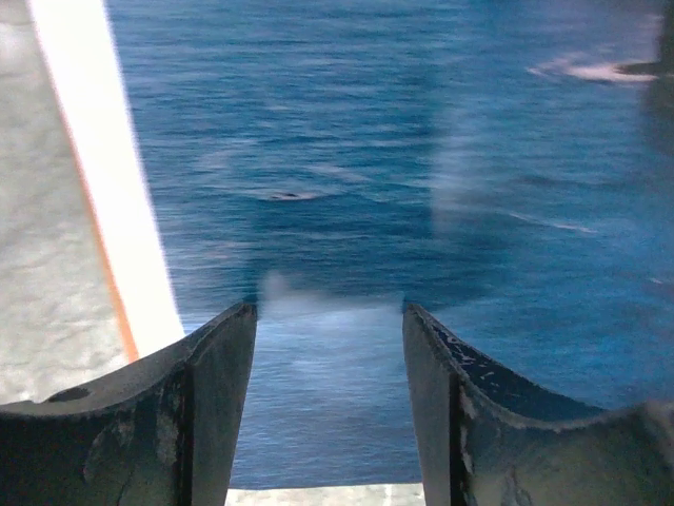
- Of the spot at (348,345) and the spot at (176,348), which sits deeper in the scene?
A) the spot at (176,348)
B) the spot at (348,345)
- B) the spot at (348,345)
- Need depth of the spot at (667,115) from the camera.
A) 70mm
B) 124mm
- B) 124mm
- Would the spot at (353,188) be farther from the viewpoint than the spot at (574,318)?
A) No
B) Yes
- A) No
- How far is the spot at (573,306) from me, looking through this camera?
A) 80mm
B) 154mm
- B) 154mm
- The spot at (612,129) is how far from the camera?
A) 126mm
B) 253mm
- A) 126mm
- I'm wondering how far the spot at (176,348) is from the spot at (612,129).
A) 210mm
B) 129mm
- B) 129mm
